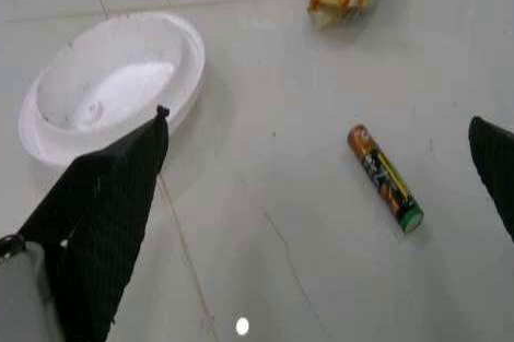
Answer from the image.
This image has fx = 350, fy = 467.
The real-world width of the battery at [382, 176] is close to 0.5 inches.
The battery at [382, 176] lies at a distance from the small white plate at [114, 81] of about 6.9 inches.
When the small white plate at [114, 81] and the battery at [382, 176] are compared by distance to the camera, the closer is the battery.
